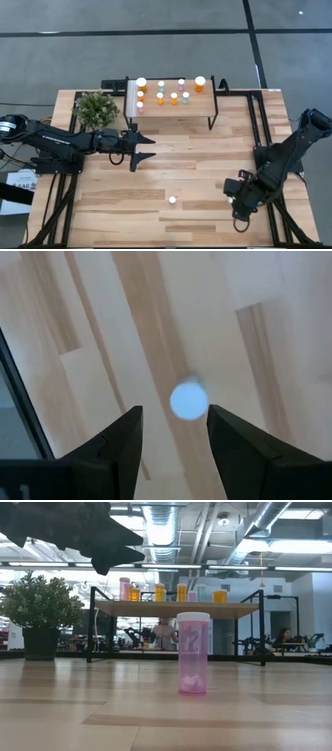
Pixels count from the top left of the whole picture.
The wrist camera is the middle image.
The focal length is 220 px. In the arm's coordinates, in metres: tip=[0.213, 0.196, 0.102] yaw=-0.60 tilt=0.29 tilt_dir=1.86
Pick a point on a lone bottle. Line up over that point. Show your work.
Lone bottle: at (189, 400)
Where the gripper would land: (185, 391)
Error right in the image ≈ 0.002 m
Error up in the image ≈ -0.007 m
Image right, in the arm's axes = (cos(yaw), sin(yaw)) = (cos(-0.60), sin(-0.60)) = (0.825, -0.565)
Image up, in the arm's axes = (-sin(yaw), cos(yaw)) = (0.565, 0.825)
Move = error right × image right + error up × image up = 0.002 × (0.825, -0.565) + (-0.007) × (0.565, 0.825) = (-0.002, -0.007) m
Target = tip + move = (0.213, 0.196) + (-0.002, -0.007) = (0.211, 0.189) m
Distance to move = √((-0.002)² + (-0.007)²) = 0.007 m
Lined up to begin with (within 0.02 m)? 0.007 < 0.02, so yes
